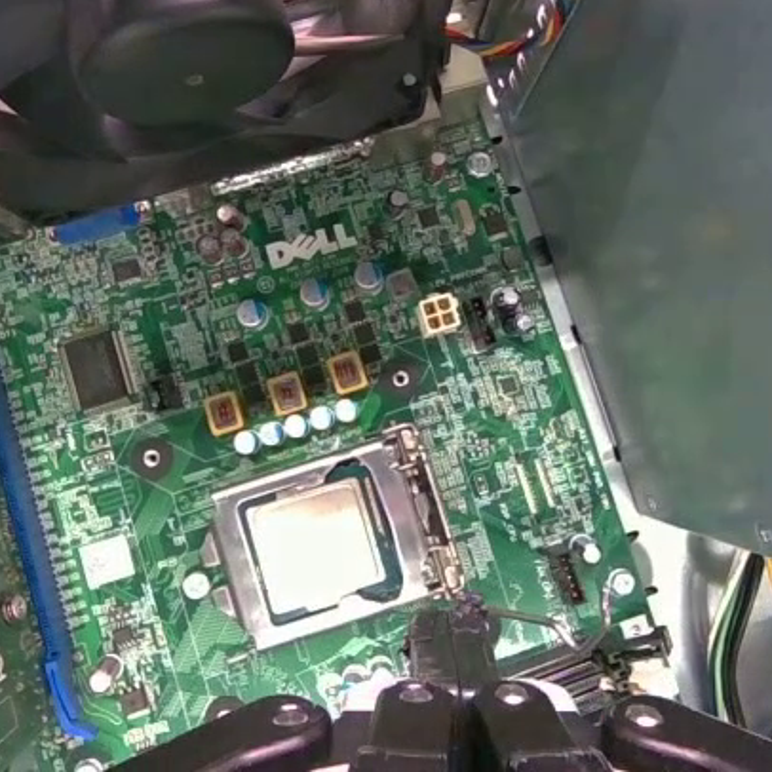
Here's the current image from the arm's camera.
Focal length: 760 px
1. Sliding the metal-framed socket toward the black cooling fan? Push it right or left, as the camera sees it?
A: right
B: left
B: left
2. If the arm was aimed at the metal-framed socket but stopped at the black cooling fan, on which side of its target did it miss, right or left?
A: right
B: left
B: left
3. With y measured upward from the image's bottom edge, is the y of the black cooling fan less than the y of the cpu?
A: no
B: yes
A: no
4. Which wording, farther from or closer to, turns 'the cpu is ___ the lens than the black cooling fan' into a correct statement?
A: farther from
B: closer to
A: farther from
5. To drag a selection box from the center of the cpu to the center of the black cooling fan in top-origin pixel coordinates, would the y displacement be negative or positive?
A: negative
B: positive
A: negative
